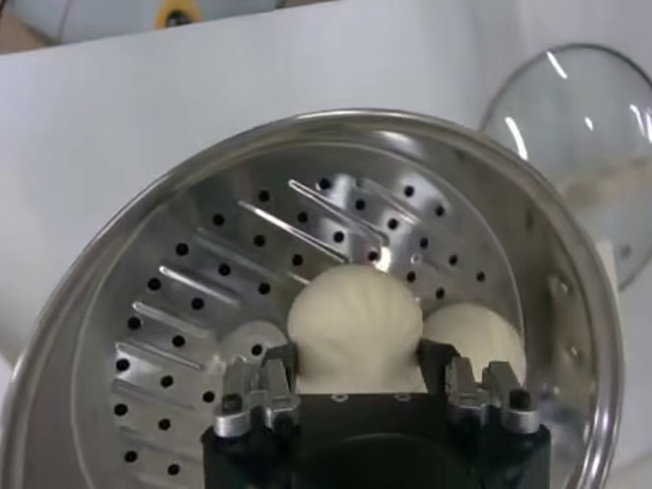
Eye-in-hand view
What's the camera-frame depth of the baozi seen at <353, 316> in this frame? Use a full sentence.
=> The estimated depth of the baozi seen at <353, 316> from the camera is 0.220 m.
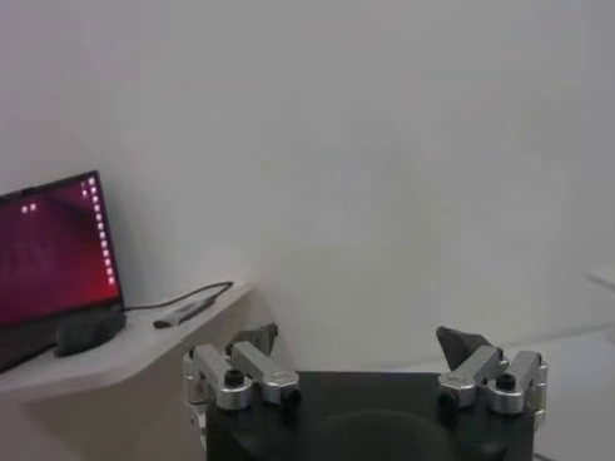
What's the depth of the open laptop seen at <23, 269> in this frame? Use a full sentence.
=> The estimated depth of the open laptop seen at <23, 269> from the camera is 0.813 m.
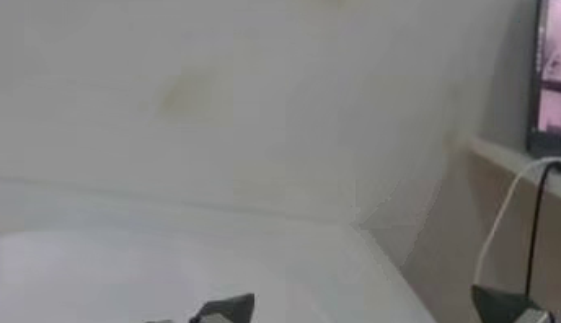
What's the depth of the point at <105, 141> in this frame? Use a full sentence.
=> The estimated depth of the point at <105, 141> from the camera is 0.702 m.
